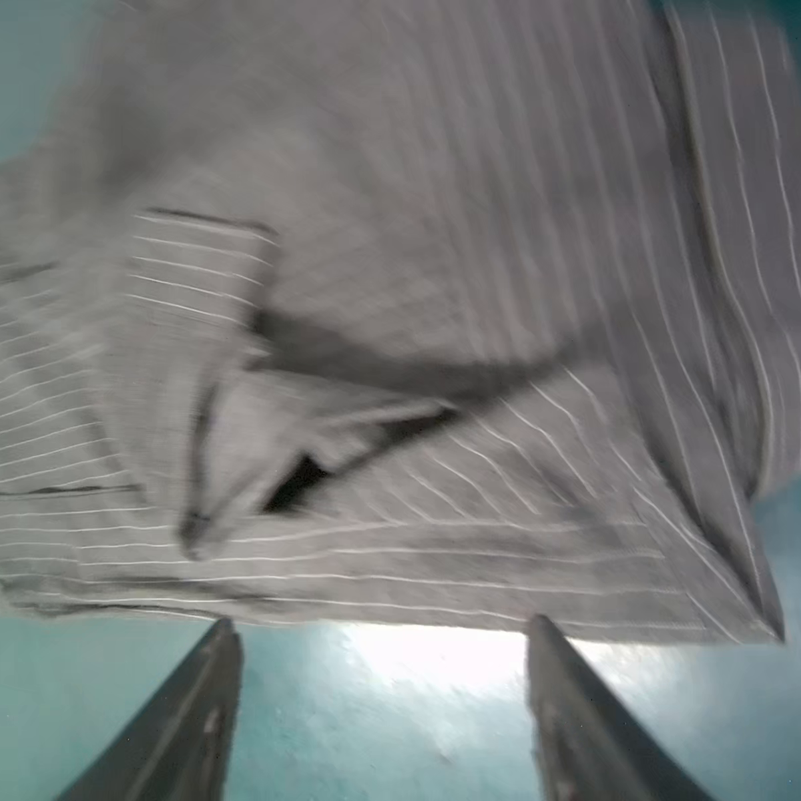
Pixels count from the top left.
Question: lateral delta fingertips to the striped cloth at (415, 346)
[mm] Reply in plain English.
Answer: The sideways correction needed to align the end effector with the striped cloth at (415, 346) is 26 mm right.

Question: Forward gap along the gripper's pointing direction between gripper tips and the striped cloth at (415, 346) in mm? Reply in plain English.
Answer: Along the gripper's pointing direction, the striped cloth at (415, 346) lies ahead of the fingertips by 147 mm.

